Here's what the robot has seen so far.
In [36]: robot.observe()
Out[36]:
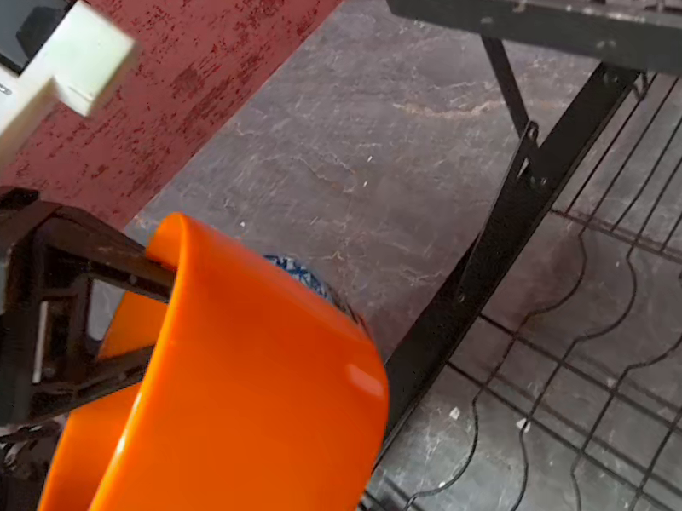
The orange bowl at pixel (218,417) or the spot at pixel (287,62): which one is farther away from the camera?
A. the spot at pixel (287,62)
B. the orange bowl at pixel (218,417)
A
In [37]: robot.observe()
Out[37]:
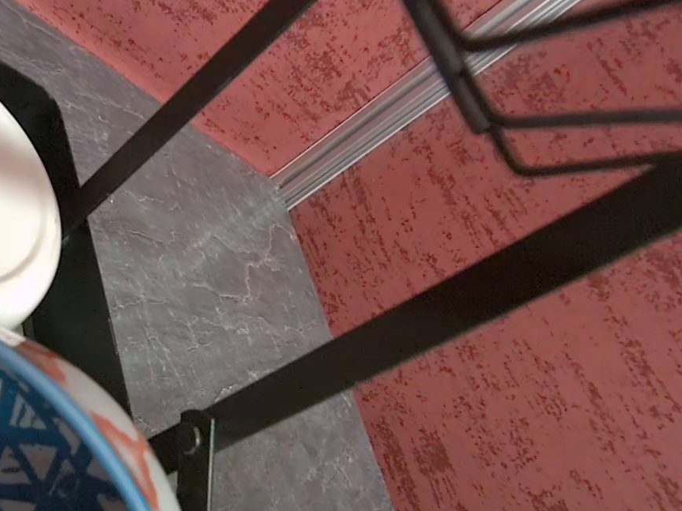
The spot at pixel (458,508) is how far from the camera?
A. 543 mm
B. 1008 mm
A
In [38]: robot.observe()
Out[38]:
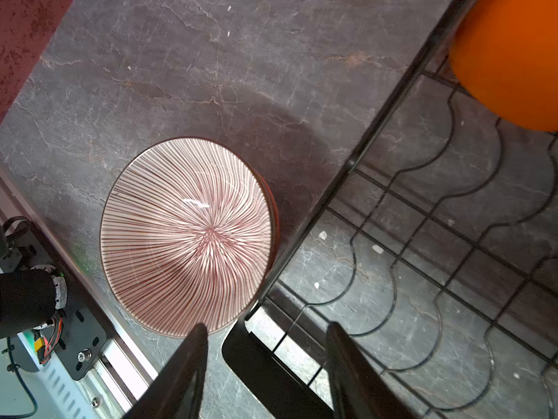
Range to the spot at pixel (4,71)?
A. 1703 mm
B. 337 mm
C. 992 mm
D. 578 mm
B
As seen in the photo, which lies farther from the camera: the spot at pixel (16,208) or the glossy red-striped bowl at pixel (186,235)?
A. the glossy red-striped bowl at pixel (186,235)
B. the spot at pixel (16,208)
B
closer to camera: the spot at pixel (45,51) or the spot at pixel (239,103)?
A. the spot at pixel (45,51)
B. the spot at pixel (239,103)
B
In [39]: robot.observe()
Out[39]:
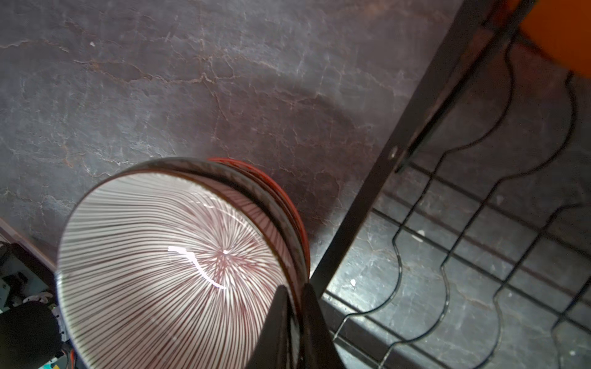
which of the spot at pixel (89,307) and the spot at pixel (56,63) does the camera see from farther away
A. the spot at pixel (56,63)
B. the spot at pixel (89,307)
A
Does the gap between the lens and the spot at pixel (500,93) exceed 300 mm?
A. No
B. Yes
A
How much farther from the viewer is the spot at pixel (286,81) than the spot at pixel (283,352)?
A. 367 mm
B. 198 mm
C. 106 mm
C
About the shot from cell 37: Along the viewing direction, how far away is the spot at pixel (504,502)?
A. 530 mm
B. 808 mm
A
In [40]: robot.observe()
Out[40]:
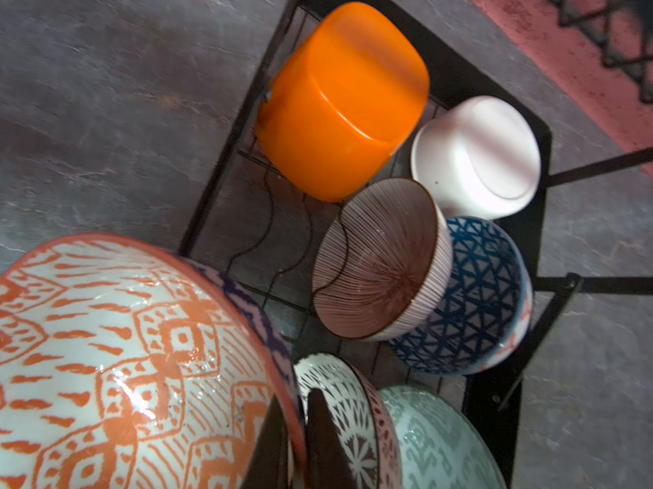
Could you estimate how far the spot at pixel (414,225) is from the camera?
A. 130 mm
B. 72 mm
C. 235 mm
C
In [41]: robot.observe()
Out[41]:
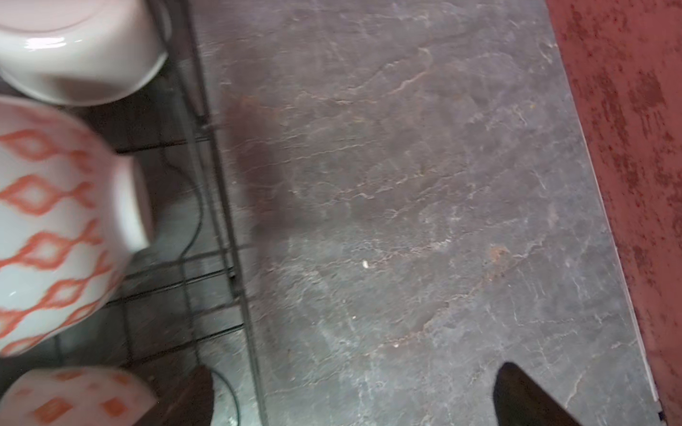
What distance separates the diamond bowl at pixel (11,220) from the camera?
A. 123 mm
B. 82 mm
A
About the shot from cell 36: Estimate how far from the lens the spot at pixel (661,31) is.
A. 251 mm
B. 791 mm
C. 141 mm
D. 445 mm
C
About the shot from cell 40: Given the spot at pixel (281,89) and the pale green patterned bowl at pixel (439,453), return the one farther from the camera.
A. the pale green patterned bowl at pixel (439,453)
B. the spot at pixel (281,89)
A
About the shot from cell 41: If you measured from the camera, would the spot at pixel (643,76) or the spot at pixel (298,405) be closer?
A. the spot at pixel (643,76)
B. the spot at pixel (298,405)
B
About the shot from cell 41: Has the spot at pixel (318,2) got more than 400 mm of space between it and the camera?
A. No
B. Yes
A
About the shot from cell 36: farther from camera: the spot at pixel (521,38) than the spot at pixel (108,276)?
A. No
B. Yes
A
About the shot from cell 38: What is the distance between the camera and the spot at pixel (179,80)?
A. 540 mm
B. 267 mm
B
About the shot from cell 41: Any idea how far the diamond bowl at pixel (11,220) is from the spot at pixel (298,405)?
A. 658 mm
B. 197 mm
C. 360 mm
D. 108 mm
B
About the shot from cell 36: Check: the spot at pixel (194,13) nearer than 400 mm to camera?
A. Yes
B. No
B
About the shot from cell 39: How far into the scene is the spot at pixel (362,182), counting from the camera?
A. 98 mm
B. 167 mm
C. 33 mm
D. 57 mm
B
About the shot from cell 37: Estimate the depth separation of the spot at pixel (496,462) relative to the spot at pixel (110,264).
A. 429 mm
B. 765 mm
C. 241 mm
C
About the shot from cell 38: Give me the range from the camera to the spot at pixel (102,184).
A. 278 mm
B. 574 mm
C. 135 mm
A
